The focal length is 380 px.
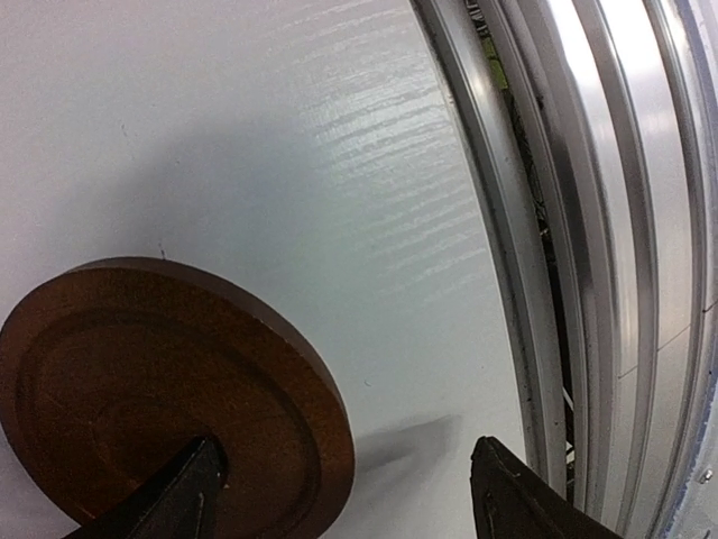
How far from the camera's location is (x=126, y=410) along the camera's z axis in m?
0.08

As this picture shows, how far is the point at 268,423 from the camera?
0.09 m

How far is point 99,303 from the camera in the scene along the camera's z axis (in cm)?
7.5

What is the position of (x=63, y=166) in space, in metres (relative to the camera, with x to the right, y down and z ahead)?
(-0.068, -0.023, 0.071)

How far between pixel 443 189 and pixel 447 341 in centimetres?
3.9

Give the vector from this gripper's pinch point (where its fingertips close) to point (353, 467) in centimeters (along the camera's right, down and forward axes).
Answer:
(0.2, 0.3, 0.1)

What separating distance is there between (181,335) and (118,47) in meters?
0.07

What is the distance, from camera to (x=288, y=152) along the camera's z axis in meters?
0.08

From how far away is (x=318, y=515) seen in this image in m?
0.10

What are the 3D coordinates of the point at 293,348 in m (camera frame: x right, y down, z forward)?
(-0.012, 0.019, 0.082)

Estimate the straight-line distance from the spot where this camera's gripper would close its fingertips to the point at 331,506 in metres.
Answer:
0.02

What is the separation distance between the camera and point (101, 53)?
0.217ft

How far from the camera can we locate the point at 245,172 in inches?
3.10

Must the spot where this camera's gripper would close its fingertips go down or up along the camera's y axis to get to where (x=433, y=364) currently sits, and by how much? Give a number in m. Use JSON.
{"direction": "up", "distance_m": 0.026}

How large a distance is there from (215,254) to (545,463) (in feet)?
0.45

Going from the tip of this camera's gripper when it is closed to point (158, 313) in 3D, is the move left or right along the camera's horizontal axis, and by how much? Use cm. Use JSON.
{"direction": "left", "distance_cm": 4.2}

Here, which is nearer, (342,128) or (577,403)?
(342,128)

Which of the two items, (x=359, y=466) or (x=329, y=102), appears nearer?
(x=329, y=102)

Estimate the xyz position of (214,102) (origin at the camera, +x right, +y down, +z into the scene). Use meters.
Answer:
(-0.029, -0.034, 0.074)

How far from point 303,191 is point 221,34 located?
0.133 ft

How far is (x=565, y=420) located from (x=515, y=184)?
0.291 ft

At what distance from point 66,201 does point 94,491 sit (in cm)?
8.9

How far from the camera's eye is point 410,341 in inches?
3.71

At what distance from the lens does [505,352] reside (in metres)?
0.10

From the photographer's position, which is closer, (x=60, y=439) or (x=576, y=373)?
(x=60, y=439)
